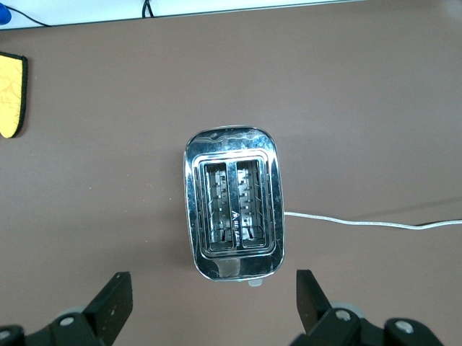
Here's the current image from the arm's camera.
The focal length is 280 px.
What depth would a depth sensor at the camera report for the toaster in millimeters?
449

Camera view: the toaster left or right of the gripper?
right

